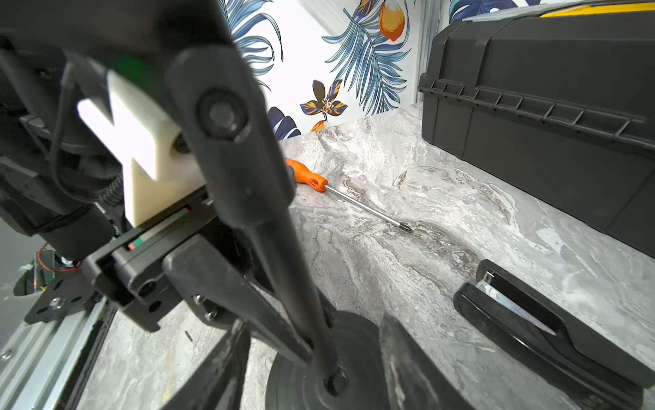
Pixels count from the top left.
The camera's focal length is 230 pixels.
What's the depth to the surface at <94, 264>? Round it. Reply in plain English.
From where the picture was taken, the surface at <94, 264> is about 4 inches away.
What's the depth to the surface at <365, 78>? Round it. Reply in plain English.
From where the picture was taken, the surface at <365, 78> is about 26 inches away.
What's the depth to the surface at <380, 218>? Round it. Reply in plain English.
From where the picture was taken, the surface at <380, 218> is about 12 inches away.
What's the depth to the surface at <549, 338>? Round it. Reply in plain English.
From where the picture was taken, the surface at <549, 338> is about 6 inches away.
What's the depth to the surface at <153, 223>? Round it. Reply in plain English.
From where the picture was taken, the surface at <153, 223> is about 5 inches away.
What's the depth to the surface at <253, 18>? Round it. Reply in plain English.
From where the picture was taken, the surface at <253, 18> is about 20 inches away.
